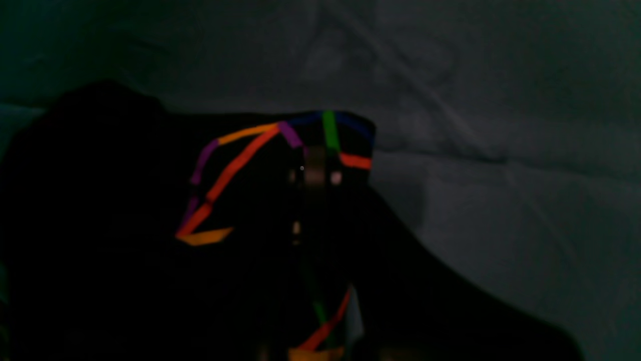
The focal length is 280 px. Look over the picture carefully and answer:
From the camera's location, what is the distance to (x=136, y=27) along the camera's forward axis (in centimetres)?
21.5

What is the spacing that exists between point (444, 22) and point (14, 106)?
0.348 meters

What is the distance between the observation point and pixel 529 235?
0.142 m

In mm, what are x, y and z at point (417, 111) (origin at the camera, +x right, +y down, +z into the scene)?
(56, -41, 160)

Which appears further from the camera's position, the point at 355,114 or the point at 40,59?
the point at 40,59

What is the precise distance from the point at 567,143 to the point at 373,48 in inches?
4.62

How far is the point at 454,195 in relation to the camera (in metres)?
0.150

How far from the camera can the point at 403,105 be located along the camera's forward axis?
0.531 ft

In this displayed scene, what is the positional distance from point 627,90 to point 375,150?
5.15 inches

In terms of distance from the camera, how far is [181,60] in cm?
20.1

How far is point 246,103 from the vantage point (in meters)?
0.185

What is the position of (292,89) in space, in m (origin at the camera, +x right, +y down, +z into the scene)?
(-0.019, -0.059, 0.179)

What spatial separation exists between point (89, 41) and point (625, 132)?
367 millimetres

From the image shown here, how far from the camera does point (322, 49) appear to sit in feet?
0.579

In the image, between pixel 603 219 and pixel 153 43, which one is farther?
pixel 153 43

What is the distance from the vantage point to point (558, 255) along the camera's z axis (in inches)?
5.41

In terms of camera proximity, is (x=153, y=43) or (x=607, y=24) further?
(x=153, y=43)

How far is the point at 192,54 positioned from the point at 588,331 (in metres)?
0.287

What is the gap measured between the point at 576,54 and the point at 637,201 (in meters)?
0.081

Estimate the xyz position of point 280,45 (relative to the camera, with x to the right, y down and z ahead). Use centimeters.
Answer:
(-2.7, -9.0, 18.3)

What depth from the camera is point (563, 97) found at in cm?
14.4
